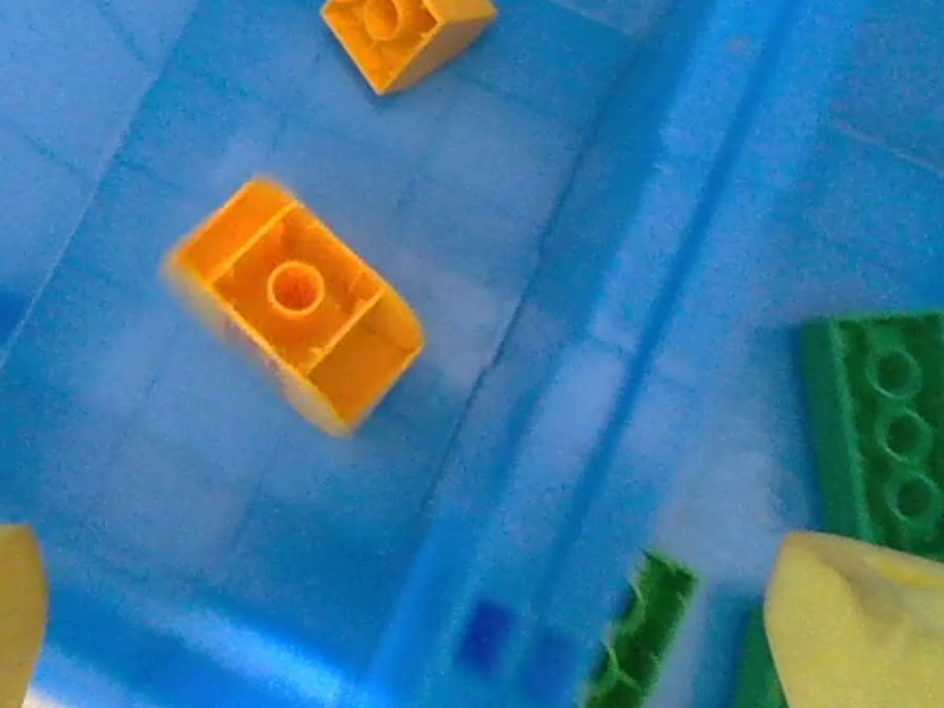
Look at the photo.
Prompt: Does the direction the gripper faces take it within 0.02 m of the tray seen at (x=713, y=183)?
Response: Nope

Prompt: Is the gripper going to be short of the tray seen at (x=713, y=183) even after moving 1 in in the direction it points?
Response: Yep

